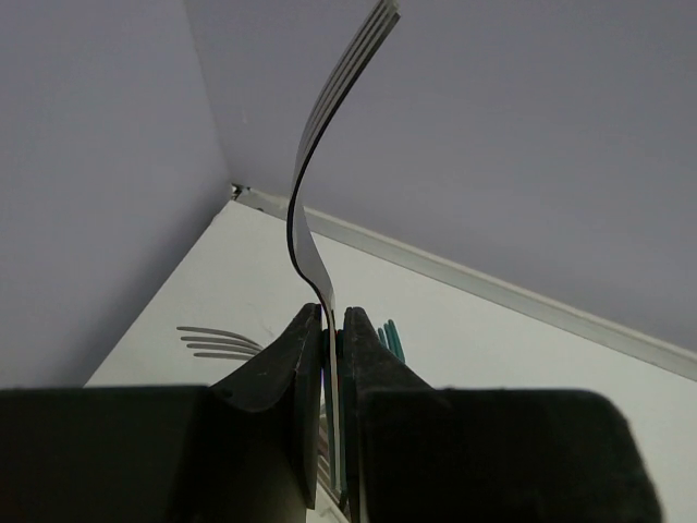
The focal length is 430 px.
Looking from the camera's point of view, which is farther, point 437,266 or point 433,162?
point 437,266

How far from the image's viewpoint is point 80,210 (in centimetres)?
34.6

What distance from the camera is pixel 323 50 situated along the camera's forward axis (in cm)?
34.8

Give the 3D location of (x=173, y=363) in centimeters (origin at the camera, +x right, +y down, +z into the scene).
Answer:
(-16.9, 9.1, 40.3)

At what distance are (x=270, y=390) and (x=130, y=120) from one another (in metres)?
0.364

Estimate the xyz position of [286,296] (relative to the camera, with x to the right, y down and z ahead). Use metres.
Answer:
(-0.068, 0.031, 0.452)

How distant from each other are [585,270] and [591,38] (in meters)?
0.234

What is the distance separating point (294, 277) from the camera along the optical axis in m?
0.466

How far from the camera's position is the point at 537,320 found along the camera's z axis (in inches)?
17.93

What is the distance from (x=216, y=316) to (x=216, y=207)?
168mm

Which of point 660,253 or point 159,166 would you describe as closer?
point 660,253

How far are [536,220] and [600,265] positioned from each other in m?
0.081

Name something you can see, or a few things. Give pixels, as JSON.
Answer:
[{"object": "fork", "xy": [306, 253]}]

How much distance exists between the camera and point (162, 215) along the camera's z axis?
449 mm

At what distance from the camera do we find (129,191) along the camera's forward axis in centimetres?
39.1

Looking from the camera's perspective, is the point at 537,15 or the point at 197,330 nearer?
the point at 537,15

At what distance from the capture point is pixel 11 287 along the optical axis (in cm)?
31.4

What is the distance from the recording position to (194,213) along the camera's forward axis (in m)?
0.500
